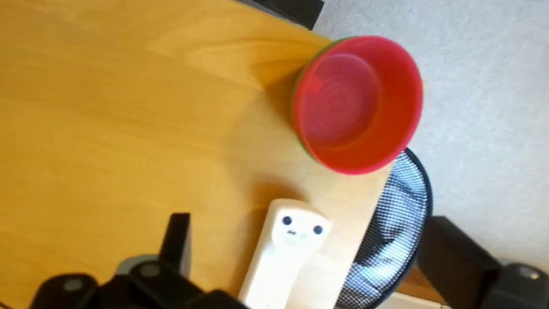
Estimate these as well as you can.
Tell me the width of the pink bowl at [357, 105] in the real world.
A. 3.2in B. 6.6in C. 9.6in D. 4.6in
D.
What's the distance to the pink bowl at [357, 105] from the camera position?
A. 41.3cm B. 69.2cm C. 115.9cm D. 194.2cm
A.
